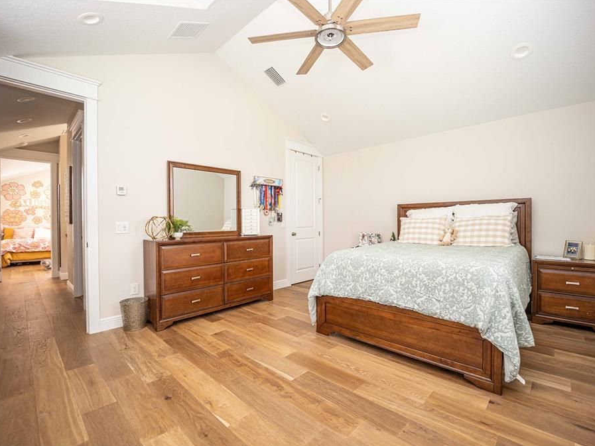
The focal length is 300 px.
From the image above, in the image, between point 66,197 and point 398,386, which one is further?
point 66,197

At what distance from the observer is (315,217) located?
539cm

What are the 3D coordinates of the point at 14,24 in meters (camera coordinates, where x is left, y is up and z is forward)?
(1.95, 1.36, 2.07)

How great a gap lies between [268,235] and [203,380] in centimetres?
225

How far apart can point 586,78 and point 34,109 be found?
20.0 feet

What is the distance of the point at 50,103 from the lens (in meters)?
3.55

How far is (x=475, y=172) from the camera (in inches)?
153

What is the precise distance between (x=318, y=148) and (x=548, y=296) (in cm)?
383

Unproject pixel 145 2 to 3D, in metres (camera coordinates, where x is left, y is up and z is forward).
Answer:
(1.13, 1.64, 2.23)

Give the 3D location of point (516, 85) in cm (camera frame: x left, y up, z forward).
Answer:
(-234, 147, 317)

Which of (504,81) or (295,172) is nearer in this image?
(504,81)

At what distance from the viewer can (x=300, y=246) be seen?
16.8 feet

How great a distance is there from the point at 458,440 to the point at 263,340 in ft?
5.41

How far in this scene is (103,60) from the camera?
119 inches

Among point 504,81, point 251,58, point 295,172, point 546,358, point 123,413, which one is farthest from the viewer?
point 295,172

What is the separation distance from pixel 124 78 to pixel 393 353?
12.3 ft

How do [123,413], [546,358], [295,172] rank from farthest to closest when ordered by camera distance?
[295,172]
[546,358]
[123,413]

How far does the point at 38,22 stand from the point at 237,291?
2.94 m

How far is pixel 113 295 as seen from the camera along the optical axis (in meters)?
3.10

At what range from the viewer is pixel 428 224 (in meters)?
3.63

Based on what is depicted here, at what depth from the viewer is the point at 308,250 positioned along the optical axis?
5266 millimetres

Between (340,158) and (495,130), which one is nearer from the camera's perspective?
(495,130)

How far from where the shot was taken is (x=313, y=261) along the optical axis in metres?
5.36
